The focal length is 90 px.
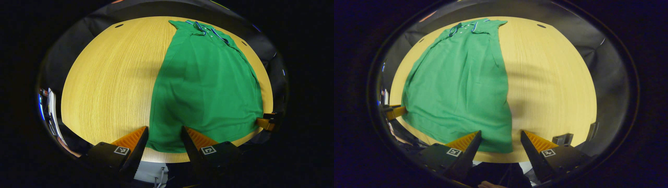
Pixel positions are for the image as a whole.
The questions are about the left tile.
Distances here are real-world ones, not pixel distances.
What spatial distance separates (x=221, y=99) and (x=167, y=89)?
4.81 inches

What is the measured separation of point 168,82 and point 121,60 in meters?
0.152

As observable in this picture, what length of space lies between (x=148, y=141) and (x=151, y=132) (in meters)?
0.023

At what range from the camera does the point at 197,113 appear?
14.8 cm

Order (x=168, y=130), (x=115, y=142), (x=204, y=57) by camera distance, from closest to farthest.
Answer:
1. (x=115, y=142)
2. (x=168, y=130)
3. (x=204, y=57)

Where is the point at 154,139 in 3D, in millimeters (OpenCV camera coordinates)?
(-22, 94, 134)

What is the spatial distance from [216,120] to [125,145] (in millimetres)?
164

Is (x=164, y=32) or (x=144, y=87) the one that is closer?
(x=144, y=87)

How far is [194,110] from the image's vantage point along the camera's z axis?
0.493ft

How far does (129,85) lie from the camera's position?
0.539ft

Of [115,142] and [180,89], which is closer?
[115,142]

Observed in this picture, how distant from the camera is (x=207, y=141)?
80mm

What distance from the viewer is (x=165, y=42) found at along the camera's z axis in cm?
21.0

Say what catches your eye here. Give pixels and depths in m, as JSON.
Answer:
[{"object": "shirt", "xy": [206, 86], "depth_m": 0.165}]

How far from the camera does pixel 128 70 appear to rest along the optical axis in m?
0.176

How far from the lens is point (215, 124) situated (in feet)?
0.455

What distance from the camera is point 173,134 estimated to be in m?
0.136

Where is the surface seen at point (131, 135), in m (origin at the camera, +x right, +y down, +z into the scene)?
(-0.050, 0.065, 0.098)
